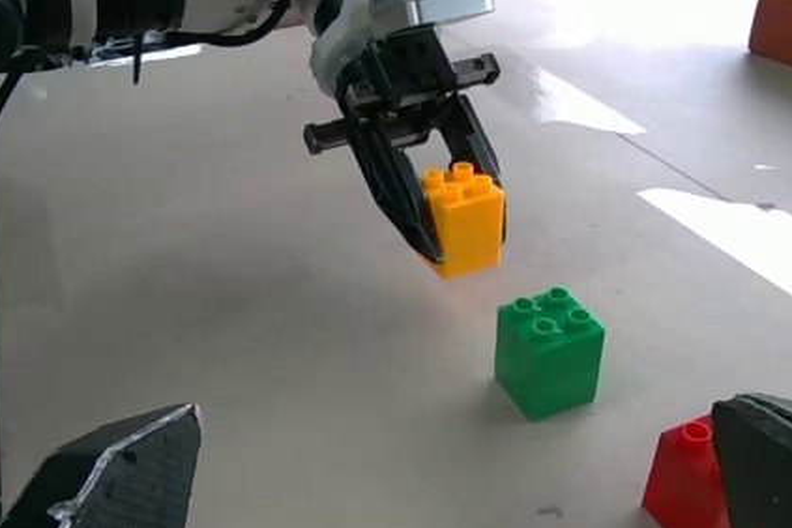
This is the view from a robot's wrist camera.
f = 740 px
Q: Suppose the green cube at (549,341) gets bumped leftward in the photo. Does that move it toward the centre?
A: yes
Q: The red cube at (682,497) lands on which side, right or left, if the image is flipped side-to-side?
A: left
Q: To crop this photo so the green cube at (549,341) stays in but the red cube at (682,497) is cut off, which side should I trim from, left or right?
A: right
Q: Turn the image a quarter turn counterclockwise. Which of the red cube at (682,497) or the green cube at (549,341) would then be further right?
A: the red cube
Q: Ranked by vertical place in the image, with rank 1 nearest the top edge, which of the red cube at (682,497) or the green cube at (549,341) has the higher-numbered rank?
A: the red cube
